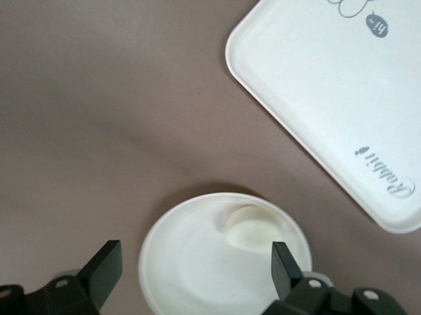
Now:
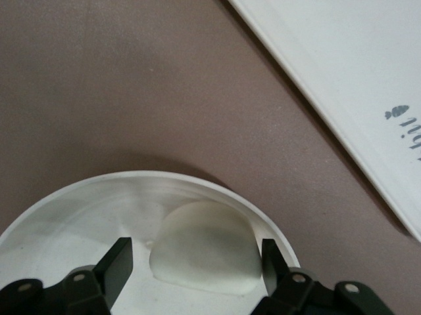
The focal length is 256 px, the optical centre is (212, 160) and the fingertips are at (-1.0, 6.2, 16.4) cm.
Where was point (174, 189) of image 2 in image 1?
[234, 200]
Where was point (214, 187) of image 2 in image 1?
[255, 199]
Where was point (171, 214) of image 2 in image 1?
[234, 214]
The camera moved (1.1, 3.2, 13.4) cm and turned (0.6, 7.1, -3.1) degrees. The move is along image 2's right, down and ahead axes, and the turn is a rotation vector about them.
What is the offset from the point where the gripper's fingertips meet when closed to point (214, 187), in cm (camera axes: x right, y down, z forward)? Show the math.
In image 1: (255, 199)
Lens distortion: small
Without the rotation = (255, 199) rotated by (-0.6, -7.1, 3.1) degrees = (221, 203)
Parallax in y = 203 - 187 = 16 px
Pixels from centre = 203 - 160 = 43 px
Depth = (focal length * move down - pixels from centre * move ahead) / parallax = (256 * 3.2 - 43 * 13.4) / 16 = (819.2 - 576.2) / 16 = 243 / 16 = 15.2 cm
Right of the camera = (x - centre x) * depth / focal length = (214 - 212) * 15.2 / 256 = 0.1 cm
Down from the camera = (y - centre y) * depth / focal length = (187 - 160) * 15.2 / 256 = 1.6 cm
Offset = (right, down, depth) - fingertips = (0.1, 1.6, 15.2) - (-1.0, 6.2, 16.4) = (1.1, -4.6, -1.2) cm
Between the fingers? no
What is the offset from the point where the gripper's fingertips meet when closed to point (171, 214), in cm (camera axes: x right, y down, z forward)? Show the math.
In image 1: (234, 214)
Lens distortion: small, but there's too little parallax to triangulate reliably
Depth by eye ≈ 15.1 cm
Right of the camera = (x - centre x) * depth / focal length = (171 - 212) * 15.1 / 256 = -2.4 cm
Down from the camera = (y - centre y) * depth / focal length = (214 - 160) * 15.1 / 256 = 3.2 cm
Offset = (right, down, depth) - fingertips = (-2.4, 3.2, 15.1) - (-1.0, 6.2, 16.4) = (-1.4, -3.0, -1.3) cm
Between the fingers? no
